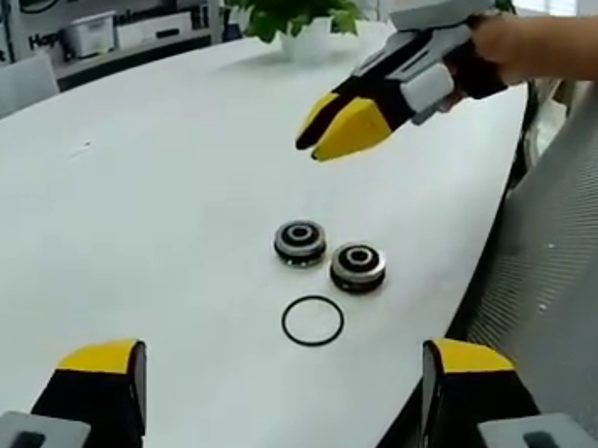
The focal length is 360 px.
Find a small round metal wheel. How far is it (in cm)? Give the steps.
Location: (357, 272)
Opposite edges: (331, 268), (384, 268)
Span in the image = 384 - 331 = 53 px
Real span: about 4.0 cm
Distance = focal length * real span / span in the image = 360 * 4.0 / 53 = 27.2 cm
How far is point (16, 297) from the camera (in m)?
0.240
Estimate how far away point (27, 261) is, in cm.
28.2
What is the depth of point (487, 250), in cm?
32.1
